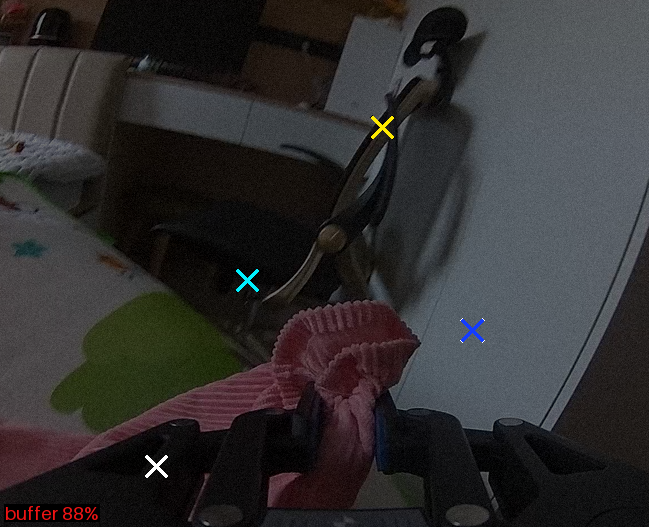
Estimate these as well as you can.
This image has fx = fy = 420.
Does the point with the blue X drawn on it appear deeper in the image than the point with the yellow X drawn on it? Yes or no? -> no
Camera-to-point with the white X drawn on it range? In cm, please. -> 6.7
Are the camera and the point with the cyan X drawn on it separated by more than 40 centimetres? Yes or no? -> yes
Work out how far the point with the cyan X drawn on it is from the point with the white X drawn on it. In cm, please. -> 84.1
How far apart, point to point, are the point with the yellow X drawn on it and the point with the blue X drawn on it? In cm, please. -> 40.6
